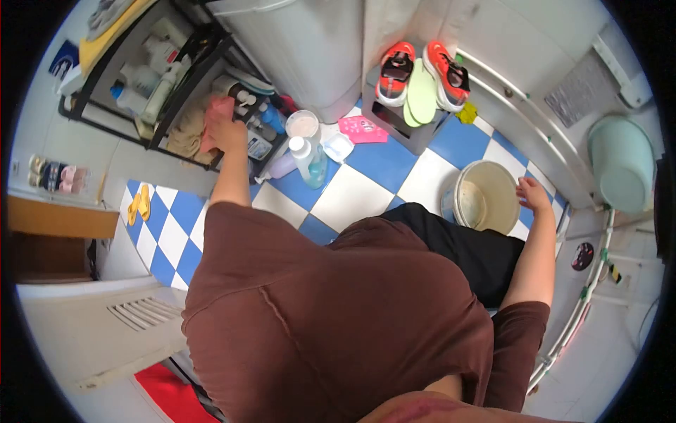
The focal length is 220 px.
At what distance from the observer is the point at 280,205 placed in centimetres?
85.5

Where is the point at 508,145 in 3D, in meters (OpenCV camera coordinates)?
(0.810, -0.303, 0.772)

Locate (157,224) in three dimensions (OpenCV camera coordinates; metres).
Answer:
(-1.088, 0.093, 0.964)

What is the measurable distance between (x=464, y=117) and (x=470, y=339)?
0.910 meters

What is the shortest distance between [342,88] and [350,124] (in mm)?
183

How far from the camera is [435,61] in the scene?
0.515 metres

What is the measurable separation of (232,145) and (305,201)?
1.527 feet

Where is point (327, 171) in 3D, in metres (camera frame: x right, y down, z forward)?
(-0.047, -0.148, 0.854)

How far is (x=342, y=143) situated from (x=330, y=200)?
22.6 cm

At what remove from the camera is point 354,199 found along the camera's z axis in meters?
0.837

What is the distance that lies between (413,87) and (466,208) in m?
0.515

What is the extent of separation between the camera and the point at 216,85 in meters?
0.545

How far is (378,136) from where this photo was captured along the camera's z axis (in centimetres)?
83.0

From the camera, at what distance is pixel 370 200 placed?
2.704 feet

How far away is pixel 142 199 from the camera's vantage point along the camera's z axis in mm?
977

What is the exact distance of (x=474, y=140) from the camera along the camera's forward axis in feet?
2.636

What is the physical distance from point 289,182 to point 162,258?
94.9 cm

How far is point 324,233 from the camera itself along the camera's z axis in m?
0.813
